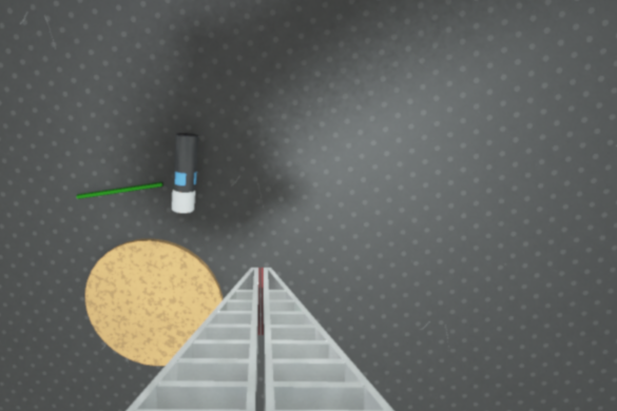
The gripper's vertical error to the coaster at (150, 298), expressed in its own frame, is 5.1 cm down.
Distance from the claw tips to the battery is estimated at 10.1 cm.
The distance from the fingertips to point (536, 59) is 20.6 cm.
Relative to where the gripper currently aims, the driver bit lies 9.5 cm left and 2.8 cm up.
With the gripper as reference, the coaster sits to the left.
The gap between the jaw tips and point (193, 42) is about 15.1 cm.
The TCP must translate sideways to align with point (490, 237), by 15.0 cm right.
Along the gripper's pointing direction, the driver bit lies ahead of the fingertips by 9.5 cm.
